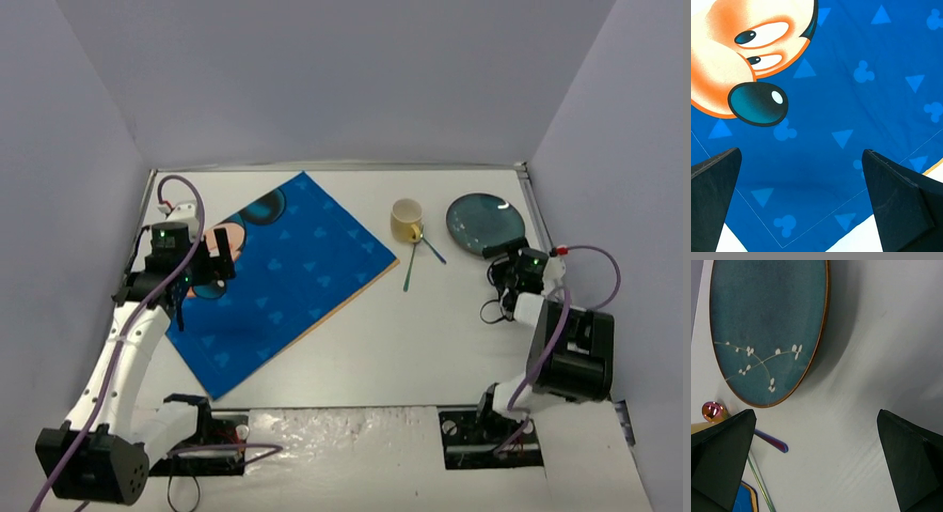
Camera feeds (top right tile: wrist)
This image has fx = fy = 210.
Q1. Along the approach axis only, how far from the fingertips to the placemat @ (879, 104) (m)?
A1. 0.160

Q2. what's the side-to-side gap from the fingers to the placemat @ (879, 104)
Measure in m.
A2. right by 0.118

